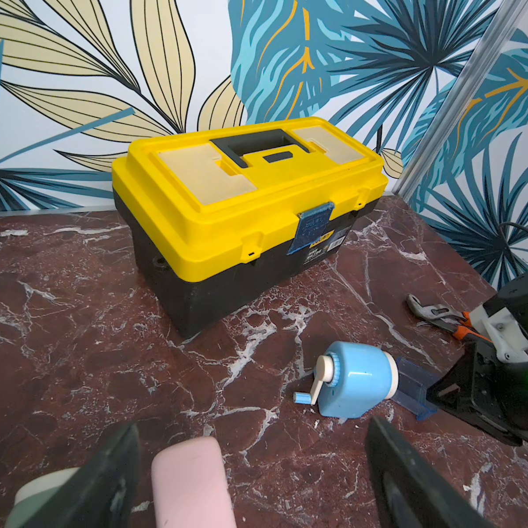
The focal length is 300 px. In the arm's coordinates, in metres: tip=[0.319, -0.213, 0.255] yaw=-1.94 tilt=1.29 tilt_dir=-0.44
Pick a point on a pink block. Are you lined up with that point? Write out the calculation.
Pink block: at (188, 468)
Going straight down, the gripper lands at: (193, 518)
Offset right in the image: about -0.009 m
Offset up in the image: about 0.028 m
Image right, in the arm's axes = (cos(yaw), sin(yaw)) = (cos(-1.94), sin(-1.94)) = (-0.361, -0.933)
Image up, in the arm's axes = (-sin(yaw), cos(yaw)) = (0.933, -0.361)
Move = offset right * image right + offset up * image up = -0.009 * (-0.361, -0.933) + 0.028 * (0.933, -0.361) = (0.029, -0.002) m
Goal = tip + move = (0.319, -0.213) + (0.029, -0.002) = (0.348, -0.215) m
Distance to move = sqrt(0.029^2 + (-0.002)^2) = 0.029 m
Lined up (within 0.02 m)? 0.029 >= 0.02, so no
